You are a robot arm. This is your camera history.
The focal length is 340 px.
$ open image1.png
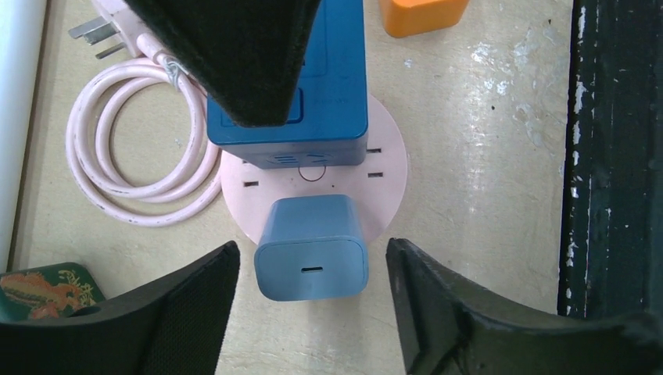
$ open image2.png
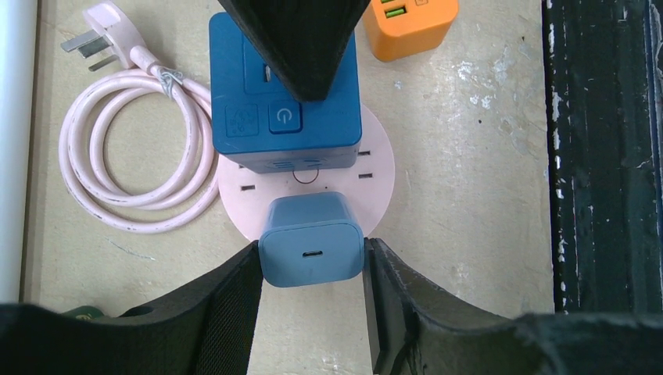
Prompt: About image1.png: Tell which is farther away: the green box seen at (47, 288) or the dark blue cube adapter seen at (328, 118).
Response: the green box

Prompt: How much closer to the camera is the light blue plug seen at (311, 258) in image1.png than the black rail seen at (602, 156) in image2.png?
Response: 89 millimeters

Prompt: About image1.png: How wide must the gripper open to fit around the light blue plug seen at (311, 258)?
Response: about 40 millimeters

